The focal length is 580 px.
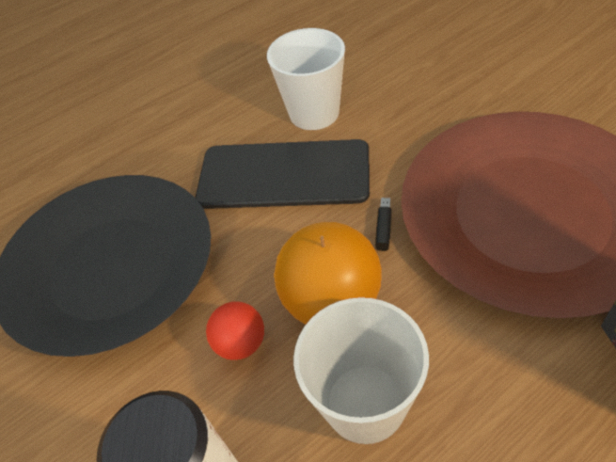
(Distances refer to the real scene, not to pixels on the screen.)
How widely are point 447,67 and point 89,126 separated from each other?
0.390 meters

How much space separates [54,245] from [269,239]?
0.192m

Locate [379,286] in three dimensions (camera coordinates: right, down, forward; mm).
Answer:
(52, 41, 426)

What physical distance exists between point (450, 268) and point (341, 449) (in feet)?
0.521

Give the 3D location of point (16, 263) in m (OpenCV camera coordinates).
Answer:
(-0.249, 0.028, 0.507)

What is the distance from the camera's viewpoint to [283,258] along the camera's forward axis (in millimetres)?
419

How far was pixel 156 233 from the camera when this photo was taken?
1.721 ft

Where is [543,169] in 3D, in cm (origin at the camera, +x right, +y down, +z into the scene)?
(21.2, -5.5, 51.8)

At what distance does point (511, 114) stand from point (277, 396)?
0.339 metres

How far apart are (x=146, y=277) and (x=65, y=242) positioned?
0.092 metres

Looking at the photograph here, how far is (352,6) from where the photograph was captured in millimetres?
720

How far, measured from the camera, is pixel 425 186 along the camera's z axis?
51.0cm

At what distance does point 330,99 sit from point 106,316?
0.925 feet

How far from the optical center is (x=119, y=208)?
1.781ft

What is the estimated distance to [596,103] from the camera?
56.7 centimetres

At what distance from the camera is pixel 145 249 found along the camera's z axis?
0.515 metres

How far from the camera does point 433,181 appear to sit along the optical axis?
515 mm

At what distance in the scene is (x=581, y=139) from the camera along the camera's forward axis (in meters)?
0.523
